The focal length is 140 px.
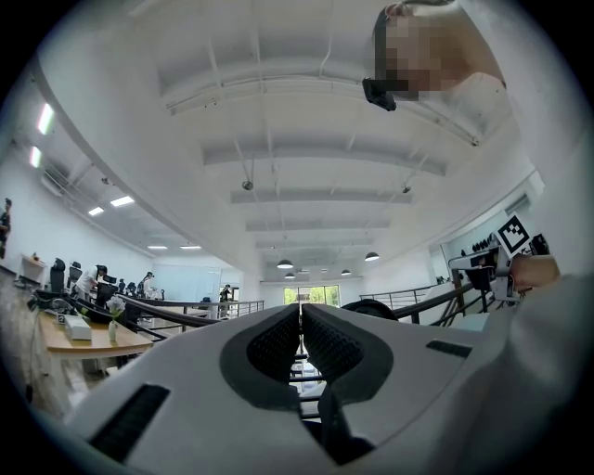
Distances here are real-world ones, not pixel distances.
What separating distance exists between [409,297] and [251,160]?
20.385 ft

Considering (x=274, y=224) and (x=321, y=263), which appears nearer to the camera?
(x=274, y=224)

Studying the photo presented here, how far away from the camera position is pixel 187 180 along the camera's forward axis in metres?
2.039

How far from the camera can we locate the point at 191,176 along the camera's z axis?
2124 millimetres

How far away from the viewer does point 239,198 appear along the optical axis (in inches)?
144.39

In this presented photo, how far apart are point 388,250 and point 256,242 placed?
18.598 ft

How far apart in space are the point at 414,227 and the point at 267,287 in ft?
23.130

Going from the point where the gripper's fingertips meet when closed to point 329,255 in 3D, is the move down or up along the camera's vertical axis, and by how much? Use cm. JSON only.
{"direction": "down", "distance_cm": 90.0}

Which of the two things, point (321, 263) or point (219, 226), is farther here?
point (321, 263)

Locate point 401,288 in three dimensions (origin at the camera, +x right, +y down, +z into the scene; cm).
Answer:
(385.3, 194.4, 440.4)

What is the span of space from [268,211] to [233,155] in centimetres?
216.2

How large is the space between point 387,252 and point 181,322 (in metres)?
6.427

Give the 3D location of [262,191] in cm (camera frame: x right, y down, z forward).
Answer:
(-95.7, -121.2, 356.7)

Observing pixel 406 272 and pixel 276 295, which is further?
pixel 276 295

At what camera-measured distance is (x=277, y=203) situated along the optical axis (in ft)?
13.131

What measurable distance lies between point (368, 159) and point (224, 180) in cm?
322.7

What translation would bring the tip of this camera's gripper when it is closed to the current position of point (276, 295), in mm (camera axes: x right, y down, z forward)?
(-1181, 3035, 6958)

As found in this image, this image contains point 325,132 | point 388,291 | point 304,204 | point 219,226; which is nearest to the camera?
point 325,132

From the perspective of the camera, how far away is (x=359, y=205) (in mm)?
4181

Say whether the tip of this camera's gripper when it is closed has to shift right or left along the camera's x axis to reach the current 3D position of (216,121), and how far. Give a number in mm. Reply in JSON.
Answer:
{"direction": "left", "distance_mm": 1330}

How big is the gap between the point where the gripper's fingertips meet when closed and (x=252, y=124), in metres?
2.692

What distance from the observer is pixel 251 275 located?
243.78 inches

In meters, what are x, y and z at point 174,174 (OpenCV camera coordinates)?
(-1.956, -0.984, 1.679)

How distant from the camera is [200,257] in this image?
212.69 inches

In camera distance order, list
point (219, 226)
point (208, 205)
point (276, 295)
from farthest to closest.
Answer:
point (276, 295) > point (219, 226) > point (208, 205)

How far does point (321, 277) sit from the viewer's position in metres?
6.954

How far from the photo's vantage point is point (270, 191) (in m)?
3.582
